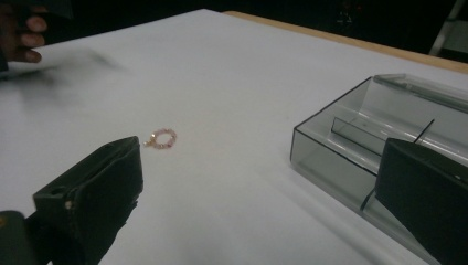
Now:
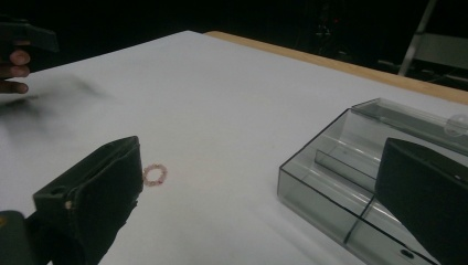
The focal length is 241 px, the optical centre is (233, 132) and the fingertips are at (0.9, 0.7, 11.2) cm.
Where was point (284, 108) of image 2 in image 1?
[301, 81]
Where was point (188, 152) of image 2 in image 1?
[198, 119]
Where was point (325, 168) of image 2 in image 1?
[343, 138]
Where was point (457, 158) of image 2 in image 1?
out of view
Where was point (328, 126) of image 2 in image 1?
[349, 91]
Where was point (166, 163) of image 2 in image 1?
[176, 128]
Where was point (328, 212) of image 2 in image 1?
[345, 176]
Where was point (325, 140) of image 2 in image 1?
[344, 108]
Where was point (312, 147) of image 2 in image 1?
[330, 114]
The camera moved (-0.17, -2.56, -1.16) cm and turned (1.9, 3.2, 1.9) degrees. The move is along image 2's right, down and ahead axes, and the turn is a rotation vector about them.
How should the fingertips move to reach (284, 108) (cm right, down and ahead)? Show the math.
Same point in image 1: (301, 81)
Lens distortion: small
Without the rotation = (301, 81) rotated by (-1.9, -3.2, -1.9) degrees = (285, 88)
Disparity in y = 88 - 108 = -20 px
Pixels from centre = 88 - 132 = -44 px
Depth = (focal length · move down - pixels from centre · move ahead) / disparity = (241 · (-2.56) - (-44) · (-1.16)) / (-20) = (-616.96 - 51.04) / (-20) = -668 / (-20) = 33.4 cm
Right of the camera = (x - centre x) · depth / focal length = (284 - 233) · 33.4 / 241 = 7.1 cm
Down from the camera = (y - centre y) · depth / focal length = (108 - 132) · 33.4 / 241 = -3.3 cm
From the fingertips = (right, down, depth) - fingertips = (7.1, -3.3, 33.4) - (0.9, 0.7, 11.2) = (6.2, -4.0, 22.2) cm
If I closed now, would that point be between the fingertips? no
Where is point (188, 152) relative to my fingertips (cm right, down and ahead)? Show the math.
Same point in image 1: (198, 119)
Lens distortion: small
Without the rotation = (198, 119) rotated by (-1.9, -3.2, -1.9) degrees = (184, 128)
Disparity in y = 128 - 152 = -24 px
Pixels from centre = 128 - 132 = -4 px
Depth = (focal length · move down - pixels from centre · move ahead) / disparity = (241 · (-2.56) - (-4) · (-1.16)) / (-24) = (-616.96 - 4.64) / (-24) = -621.6 / (-24) = 25.9 cm
Right of the camera = (x - centre x) · depth / focal length = (188 - 233) · 25.9 / 241 = -4.8 cm
Down from the camera = (y - centre y) · depth / focal length = (152 - 132) · 25.9 / 241 = 2.1 cm
From the fingertips = (right, down, depth) - fingertips = (-4.8, 2.1, 25.9) - (0.9, 0.7, 11.2) = (-5.7, 1.4, 14.7) cm
If I closed now, would that point be between the fingertips? no
